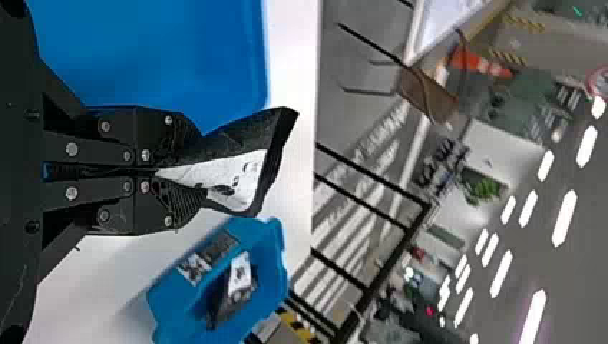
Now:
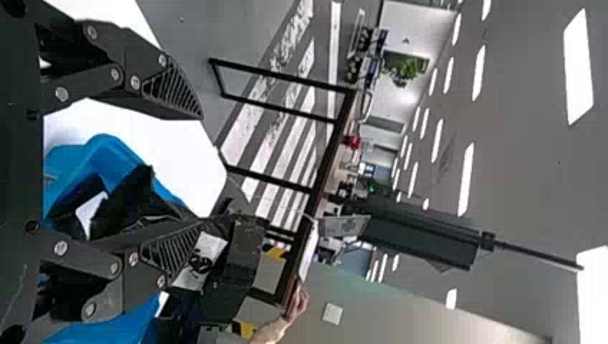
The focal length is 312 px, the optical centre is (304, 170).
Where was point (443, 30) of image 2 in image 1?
[529, 163]
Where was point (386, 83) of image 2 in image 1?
[457, 198]
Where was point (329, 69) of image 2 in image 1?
[404, 169]
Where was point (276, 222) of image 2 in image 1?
[308, 301]
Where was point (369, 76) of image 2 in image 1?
[441, 185]
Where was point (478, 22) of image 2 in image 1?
[570, 167]
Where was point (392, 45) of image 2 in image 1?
[472, 163]
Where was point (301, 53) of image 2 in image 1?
[384, 151]
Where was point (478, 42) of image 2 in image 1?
[566, 185]
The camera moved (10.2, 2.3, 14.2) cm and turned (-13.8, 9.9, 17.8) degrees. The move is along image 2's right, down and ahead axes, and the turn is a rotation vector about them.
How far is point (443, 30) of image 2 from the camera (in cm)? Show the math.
Same point in image 1: (529, 163)
Lens distortion: small
With the camera's turn undone = (529, 163) rotated by (13.8, -9.9, -17.8) degrees = (443, 33)
Disparity in y = 33 − 30 = 3 px, too small to triangulate
Depth by eye ≈ 877.3 cm
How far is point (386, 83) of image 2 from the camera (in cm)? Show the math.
Same point in image 1: (457, 198)
Lens distortion: small
With the camera's turn undone = (457, 198) rotated by (13.8, -9.9, -17.8) degrees = (388, 86)
Disparity in y = 86 − 83 = 3 px, too small to triangulate
Depth by eye ≈ 912.3 cm
